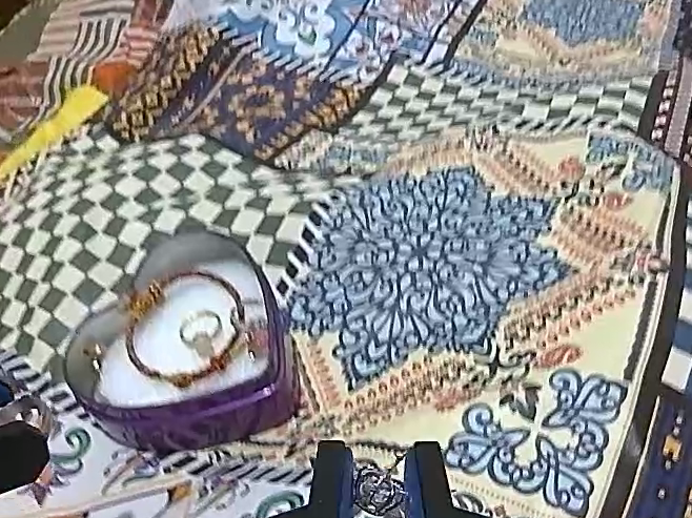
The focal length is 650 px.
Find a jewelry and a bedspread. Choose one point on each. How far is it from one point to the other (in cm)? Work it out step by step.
Jewelry: pixel (203, 342), depth ~ 26.6 cm
Bedspread: pixel (652, 223), depth ~ 26.5 cm
Gap in the image plane ~ 20.1 cm
Depth gap = 26.6 - 26.5 = 0.1 cm
Straight-line distance = sqrt(gap in the image plane**2 + depth gap**2) = sqrt(20.1**2 + 0.1**2) = 20.1 cm
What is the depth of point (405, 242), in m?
0.301
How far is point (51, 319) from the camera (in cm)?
30.5
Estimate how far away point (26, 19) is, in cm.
97.2
